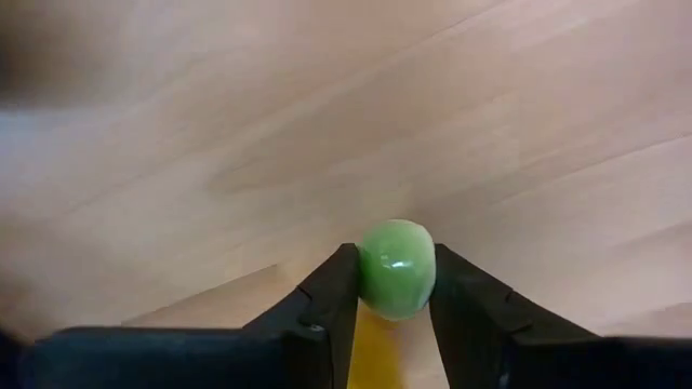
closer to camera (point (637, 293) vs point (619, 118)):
point (619, 118)
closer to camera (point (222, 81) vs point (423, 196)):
point (222, 81)
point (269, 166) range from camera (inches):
4.0
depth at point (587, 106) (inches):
3.7
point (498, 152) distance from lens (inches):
4.0
